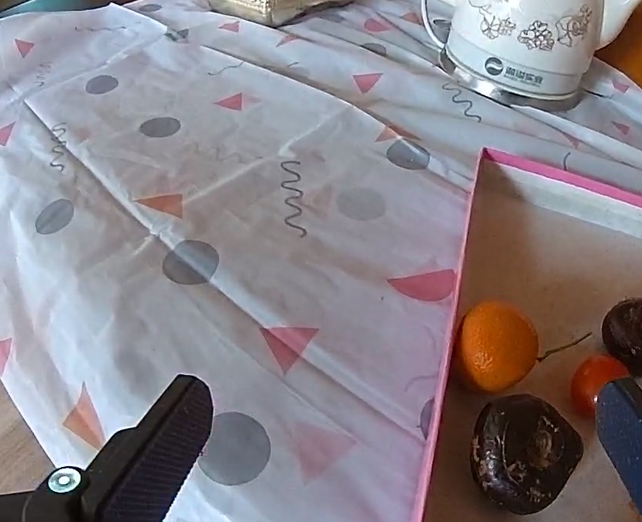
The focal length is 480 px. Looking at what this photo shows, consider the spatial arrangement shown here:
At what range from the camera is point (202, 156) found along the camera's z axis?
0.992ft

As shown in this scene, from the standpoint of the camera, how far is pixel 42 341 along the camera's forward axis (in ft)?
0.694

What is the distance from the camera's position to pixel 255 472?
169 millimetres

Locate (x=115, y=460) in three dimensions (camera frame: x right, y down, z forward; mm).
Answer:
(-40, 37, 79)

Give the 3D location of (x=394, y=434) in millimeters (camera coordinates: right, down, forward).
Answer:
(28, 70, 182)

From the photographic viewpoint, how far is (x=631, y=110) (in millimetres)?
417

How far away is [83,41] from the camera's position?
429mm

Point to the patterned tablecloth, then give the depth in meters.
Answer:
(175, 181), 0.281 meters

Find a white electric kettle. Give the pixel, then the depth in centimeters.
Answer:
(523,11), 33.9 centimeters

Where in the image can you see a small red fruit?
[592, 383]

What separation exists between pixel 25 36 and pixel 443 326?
0.496m

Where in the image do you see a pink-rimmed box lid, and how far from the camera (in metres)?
(613, 250), 0.265 metres

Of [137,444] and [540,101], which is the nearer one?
[137,444]

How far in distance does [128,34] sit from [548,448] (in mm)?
514

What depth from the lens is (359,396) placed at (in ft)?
0.636

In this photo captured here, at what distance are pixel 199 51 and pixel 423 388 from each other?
1.207 ft

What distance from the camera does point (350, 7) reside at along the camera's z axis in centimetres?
52.5

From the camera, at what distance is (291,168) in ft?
0.982

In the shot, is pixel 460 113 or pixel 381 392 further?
pixel 460 113

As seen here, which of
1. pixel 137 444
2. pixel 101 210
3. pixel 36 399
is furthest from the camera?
pixel 101 210

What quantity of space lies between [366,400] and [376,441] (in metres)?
0.019
